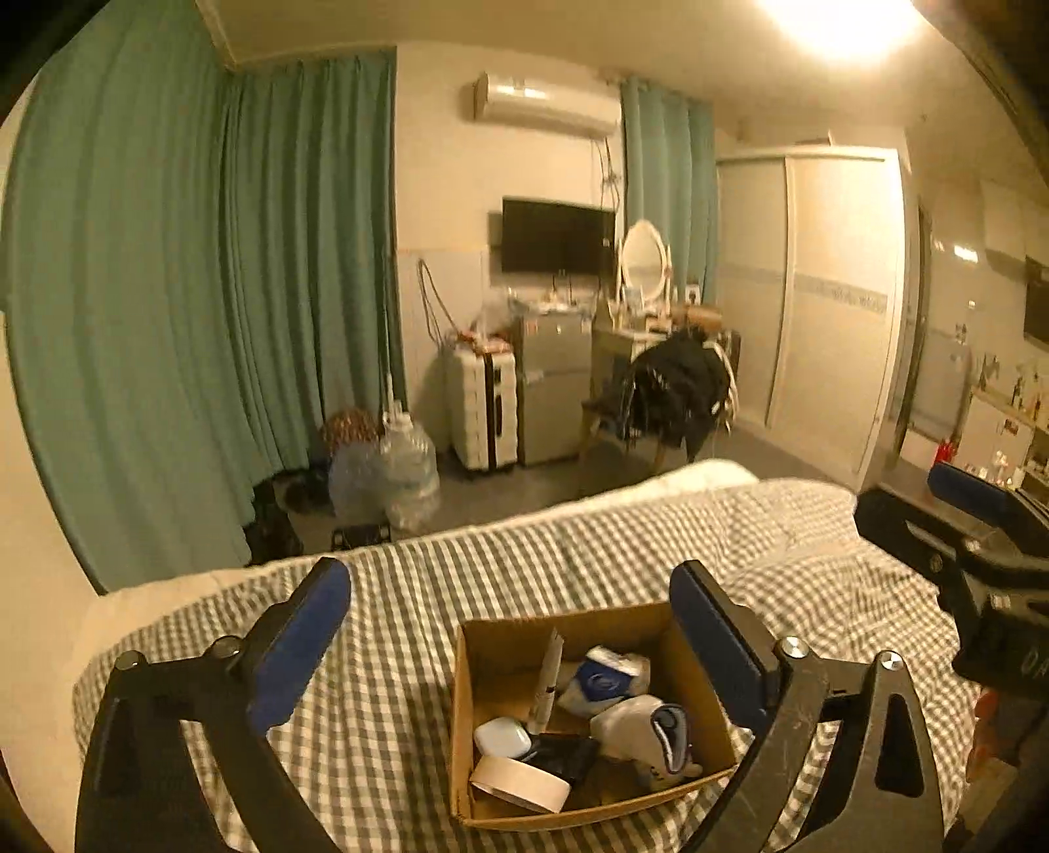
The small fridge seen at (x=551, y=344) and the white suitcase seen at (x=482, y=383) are 1.3 ft apart.
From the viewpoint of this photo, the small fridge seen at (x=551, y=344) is 6.4 ft away.
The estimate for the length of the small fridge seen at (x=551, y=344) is 2.6 ft.
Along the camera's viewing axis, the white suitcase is 6.1 ft out.
